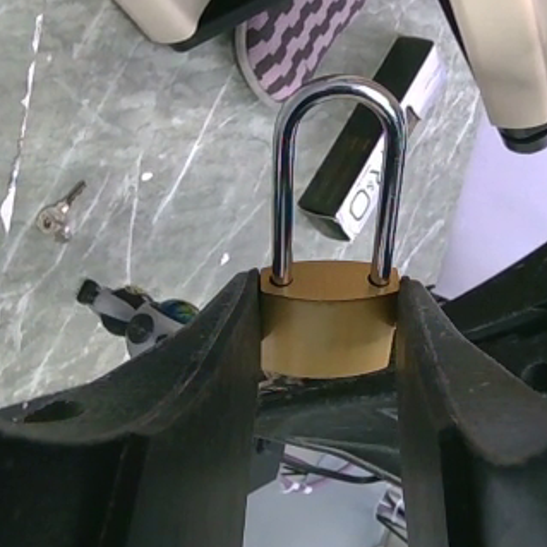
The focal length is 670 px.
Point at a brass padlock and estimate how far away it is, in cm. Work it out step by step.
Position in the image: (326, 309)
Edge pixels: (325, 378), (340, 76)
Size in pixels = √((340 - 325)² + (378 - 76)²) = 302 px
Real size ≈ 6.4 cm
Depth = focal length × real size / size in pixels = 670 × 6.4 / 302 = 14.2 cm
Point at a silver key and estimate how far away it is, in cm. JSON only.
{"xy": [52, 215], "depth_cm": 35.8}
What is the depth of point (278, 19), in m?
0.44
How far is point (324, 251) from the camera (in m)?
0.61
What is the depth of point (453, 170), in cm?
81.1
